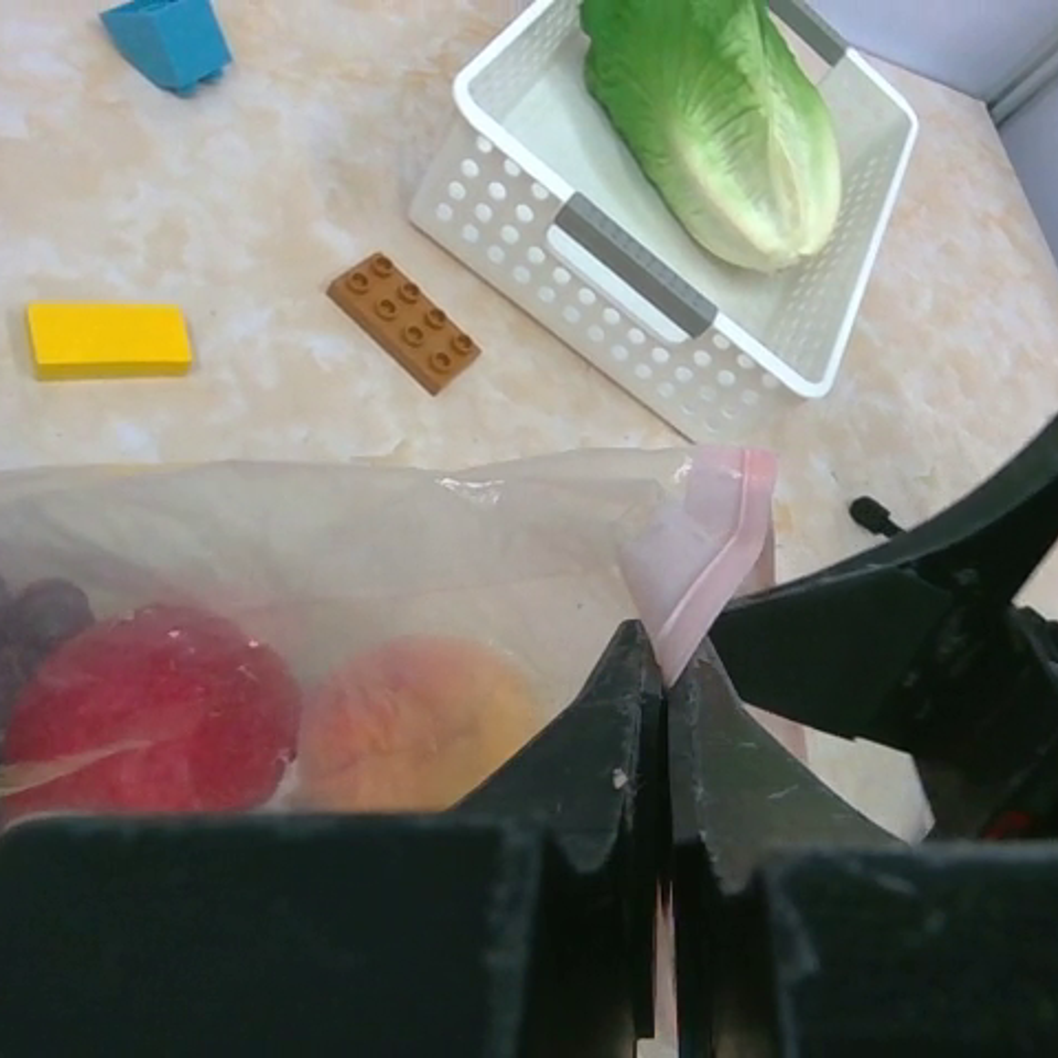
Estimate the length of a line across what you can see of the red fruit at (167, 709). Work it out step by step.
True size ≈ 7.5 cm
Edges: (13, 712), (297, 707)
Size in pixels = √((297 - 13)² + (712 - 707)²) = 284 px
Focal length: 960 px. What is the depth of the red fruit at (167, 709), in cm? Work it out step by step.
Distance = focal length · true size / size in pixels = 960 · 7.5 / 284 = 25.4 cm
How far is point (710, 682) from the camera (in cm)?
11.9
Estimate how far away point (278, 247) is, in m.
0.408
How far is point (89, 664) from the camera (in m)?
0.271
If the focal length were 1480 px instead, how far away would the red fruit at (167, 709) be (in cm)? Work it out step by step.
Distance = focal length · true size / size in pixels = 1480 · 7.5 / 284 = 39.1 cm
